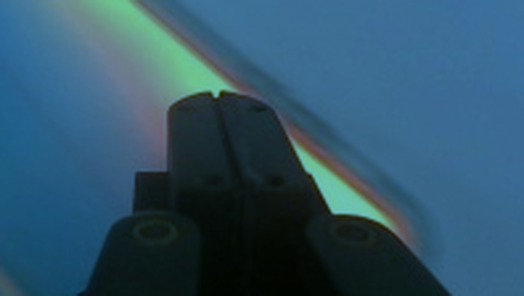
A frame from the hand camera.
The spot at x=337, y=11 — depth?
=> 13.6 cm.
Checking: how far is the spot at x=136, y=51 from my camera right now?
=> 13.0 cm.
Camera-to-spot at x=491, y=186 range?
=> 13.1 cm.
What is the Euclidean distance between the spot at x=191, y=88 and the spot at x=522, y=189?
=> 7.3 cm.
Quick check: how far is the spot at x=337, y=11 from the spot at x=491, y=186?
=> 5.0 cm.
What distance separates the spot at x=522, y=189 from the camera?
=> 13.2 cm.
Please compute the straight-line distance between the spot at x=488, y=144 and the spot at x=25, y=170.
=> 10.1 cm.
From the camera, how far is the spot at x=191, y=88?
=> 13.0 cm.
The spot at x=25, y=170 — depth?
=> 12.3 cm.
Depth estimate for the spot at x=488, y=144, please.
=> 13.3 cm.
